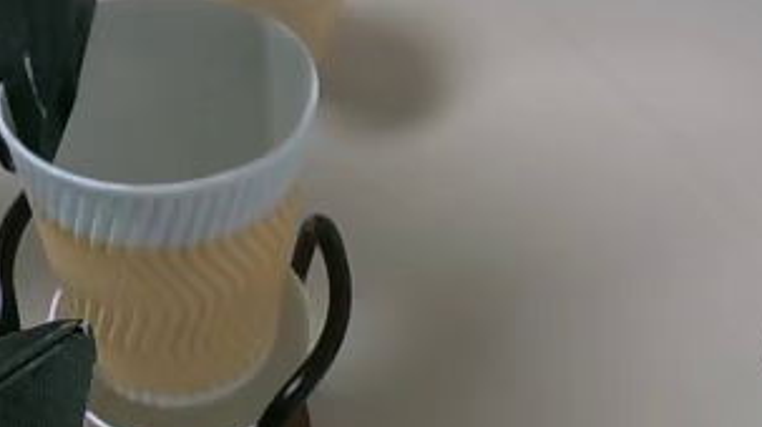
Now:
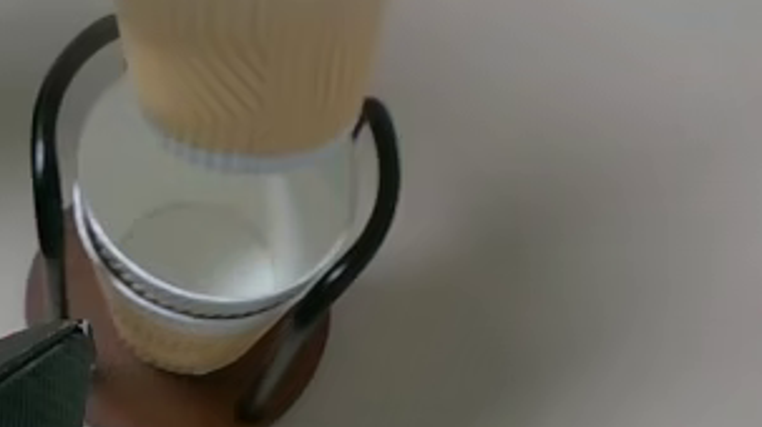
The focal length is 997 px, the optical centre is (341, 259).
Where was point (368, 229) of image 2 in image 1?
[323, 337]
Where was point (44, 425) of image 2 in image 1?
on the gripper
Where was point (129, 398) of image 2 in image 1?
out of view
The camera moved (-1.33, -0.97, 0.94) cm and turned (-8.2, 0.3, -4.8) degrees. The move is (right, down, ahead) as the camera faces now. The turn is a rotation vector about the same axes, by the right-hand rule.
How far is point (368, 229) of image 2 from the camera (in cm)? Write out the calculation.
Match in image 1: (323, 337)
Lens distortion: small
Corrected for the turn = (323, 337) rotated by (8.2, -0.3, 4.8) degrees = (317, 192)
Parallax in x = 317 - 368 = -51 px
Pixels from centre = 317 - 341 = -24 px
Depth = (focal length × move right - pixels from centre × move ahead) / parallax = (997 × (-1.33) - (-24) × 0.94) / (-51) = (-1326.01 - (-22.56)) / (-51) = -1303.45 / (-51) = 25.6 cm
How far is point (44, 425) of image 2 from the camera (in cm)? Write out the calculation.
Match in image 1: it moves with the camera, so can't triangulate
Depth by eye ≈ 8.9 cm
